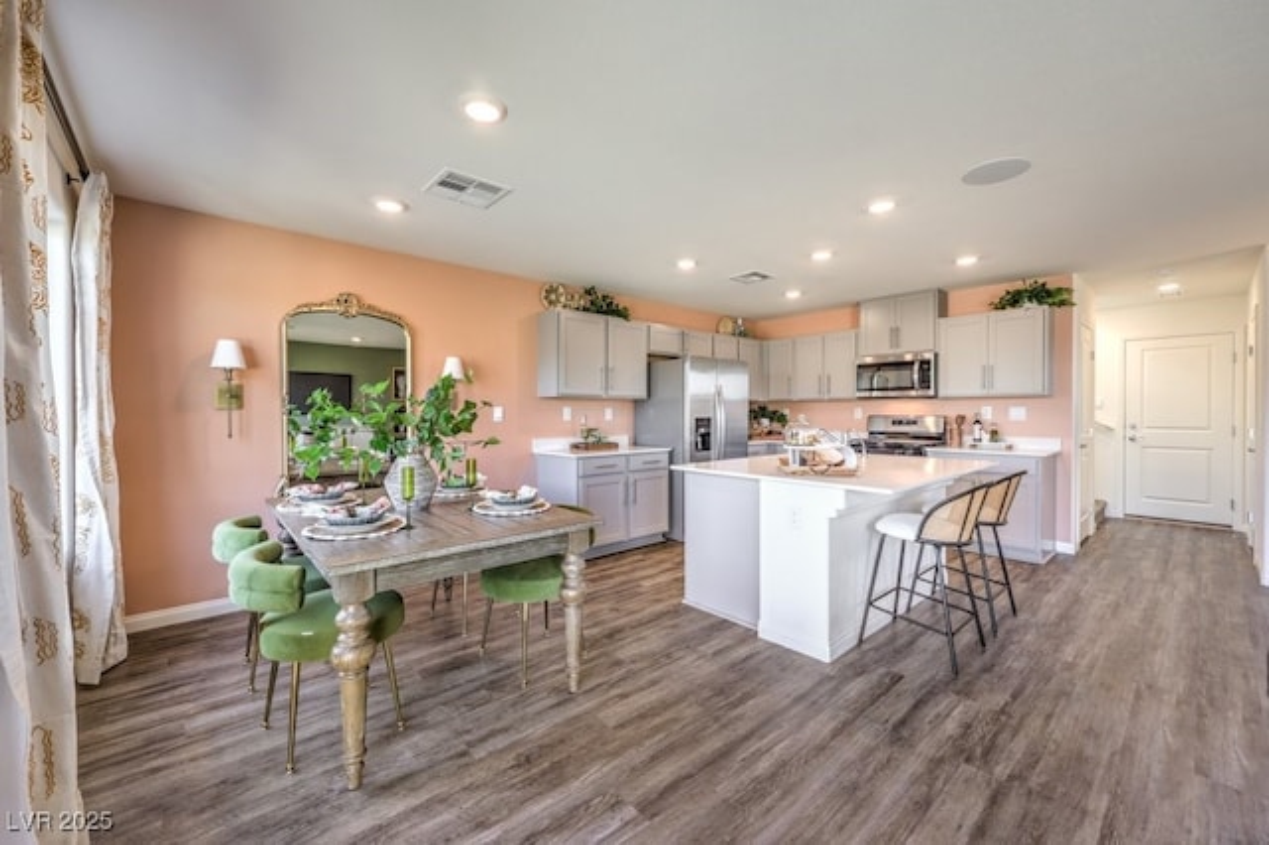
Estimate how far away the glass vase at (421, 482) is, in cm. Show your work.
Edges: (414, 453), (414, 511)
Physical size ~ 26.9 cm
Size in the image = 511 - 453 = 58 px
Focal length ~ 520 px
Depth = focal length * physical size / size in the image = 520 * 26.9 / 58 = 241.2 cm
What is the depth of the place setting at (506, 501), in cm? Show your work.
Edges: (472, 511), (549, 502)
Physical size ~ 35.2 cm
Size in the image = sqrt((549 - 472)**2 + (511 - 502)**2) = 78 px
Depth = focal length * physical size / size in the image = 520 * 35.2 / 78 = 234.7 cm
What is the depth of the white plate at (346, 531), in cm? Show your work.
Edges: (301, 535), (405, 523)
Physical size ~ 39.3 cm
Size in the image = sqrt((405 - 301)**2 + (535 - 523)**2) = 105 px
Depth = focal length * physical size / size in the image = 520 * 39.3 / 105 = 194.6 cm
